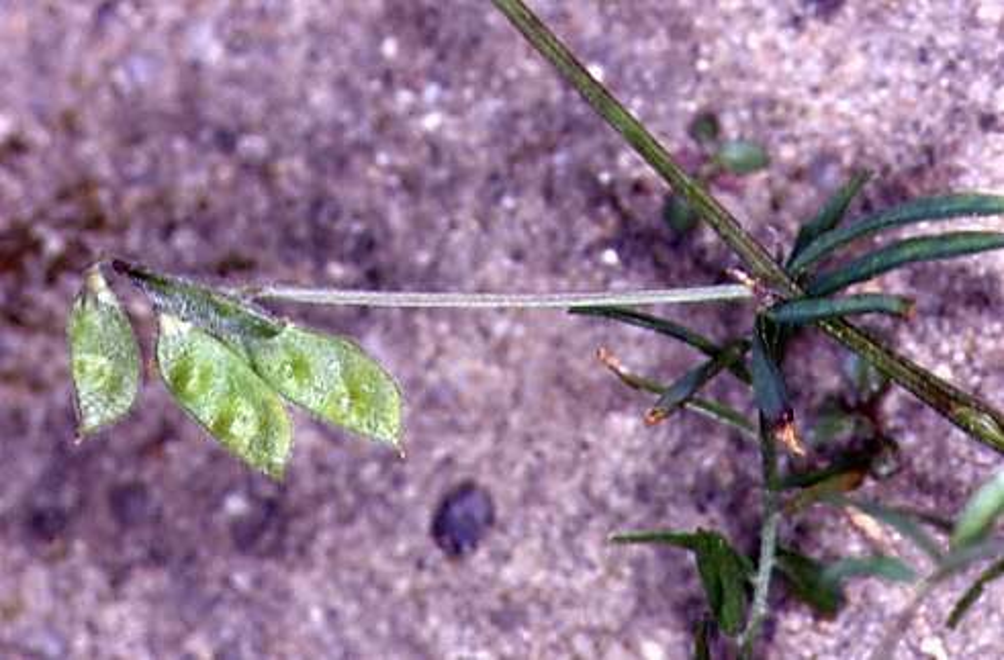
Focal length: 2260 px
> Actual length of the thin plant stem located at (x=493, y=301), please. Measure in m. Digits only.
0.027
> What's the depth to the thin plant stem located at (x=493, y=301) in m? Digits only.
0.117
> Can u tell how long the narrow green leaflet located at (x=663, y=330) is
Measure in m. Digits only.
0.011
